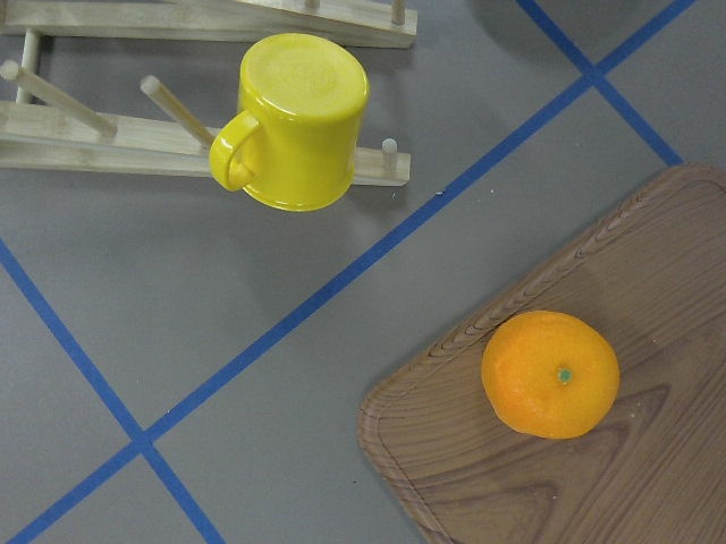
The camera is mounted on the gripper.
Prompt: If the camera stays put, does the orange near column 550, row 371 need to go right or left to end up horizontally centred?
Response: Left

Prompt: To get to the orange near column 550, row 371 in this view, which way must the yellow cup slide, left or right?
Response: Right

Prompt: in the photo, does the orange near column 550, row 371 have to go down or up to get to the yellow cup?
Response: Up

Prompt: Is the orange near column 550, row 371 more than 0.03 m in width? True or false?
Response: True

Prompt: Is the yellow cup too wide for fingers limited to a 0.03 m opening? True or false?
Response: True

